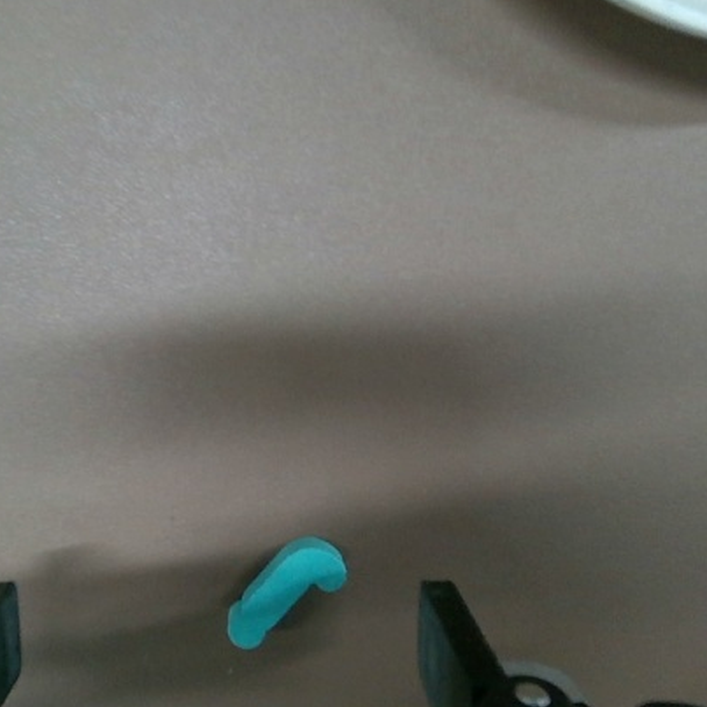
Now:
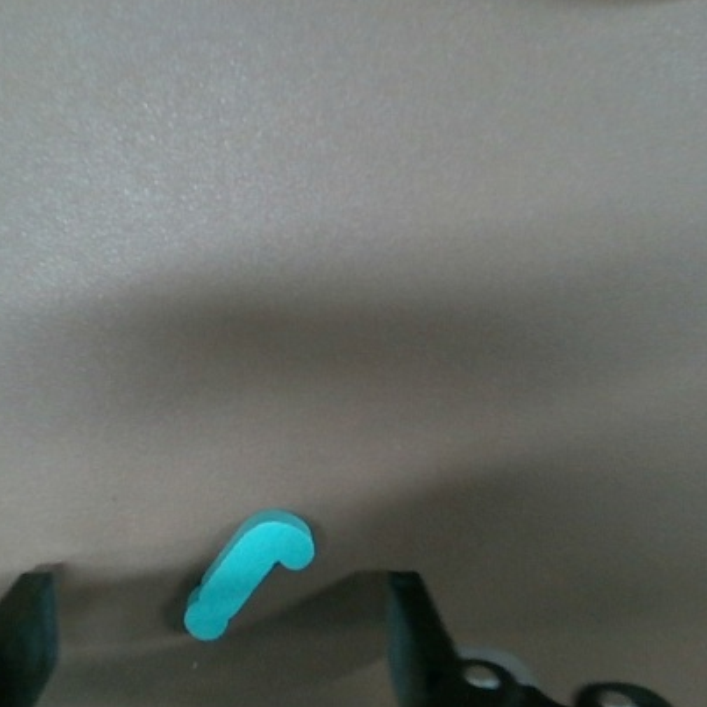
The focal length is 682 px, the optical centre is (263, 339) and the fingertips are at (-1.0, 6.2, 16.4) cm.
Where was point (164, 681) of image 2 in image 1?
[202, 685]
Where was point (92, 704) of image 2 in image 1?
[133, 701]
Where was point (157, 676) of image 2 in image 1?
[196, 679]
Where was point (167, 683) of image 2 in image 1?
[206, 687]
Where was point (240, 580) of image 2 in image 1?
[278, 598]
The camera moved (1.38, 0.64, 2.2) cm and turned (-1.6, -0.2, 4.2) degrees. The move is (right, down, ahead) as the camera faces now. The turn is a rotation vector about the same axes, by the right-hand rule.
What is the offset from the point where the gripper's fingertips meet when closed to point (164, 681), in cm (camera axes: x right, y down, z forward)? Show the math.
Same point in image 1: (202, 685)
Lens distortion: small
Without the rotation = (202, 685) rotated by (1.6, 0.2, -4.2) degrees = (230, 665)
Parallax in x = 230 − 164 = 66 px
Pixels from centre = 230 − 263 = -33 px
Depth = (focal length × move right − pixels from centre × move ahead) / parallax = (682 × 1.38 − (-33) × 2.2) / 66 = (941.16 − (-72.6)) / 66 = 1013.76 / 66 = 15.4 cm
Right of the camera = (x − centre x) × depth / focal length = (164 − 263) × 15.4 / 682 = -2.2 cm
Down from the camera = (y − centre y) × depth / focal length = (681 − 339) × 15.4 / 682 = 7.7 cm
From the fingertips = (right, down, depth) − fingertips = (-2.2, 7.7, 15.4) − (-1.0, 6.2, 16.4) = (-1.2, 1.5, -1.0) cm
Would closing now pinch that exact spot? maybe
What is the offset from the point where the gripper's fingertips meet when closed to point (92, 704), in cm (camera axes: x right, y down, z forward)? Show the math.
Same point in image 1: (133, 701)
Lens distortion: small
Without the rotation = (133, 701) rotated by (1.6, 0.2, -4.2) degrees = (163, 685)
Parallax in x = 163 − 92 = 71 px
Pixels from centre = 163 − 263 = -100 px
Depth = (focal length × move right − pixels from centre × move ahead) / parallax = (682 × 1.38 − (-100) × 2.2) / 71 = (941.16 − (-220)) / 71 = 1161.16 / 71 = 16.4 cm
Right of the camera = (x − centre x) × depth / focal length = (92 − 263) × 16.4 / 682 = -4.1 cm
Down from the camera = (y − centre y) × depth / focal length = (704 − 339) × 16.4 / 682 = 8.8 cm
From the fingertips = (right, down, depth) − fingertips = (-4.1, 8.8, 16.4) − (-1.0, 6.2, 16.4) = (-3.1, 2.6, 0.0) cm
Would closing now pinch that exact spot? no
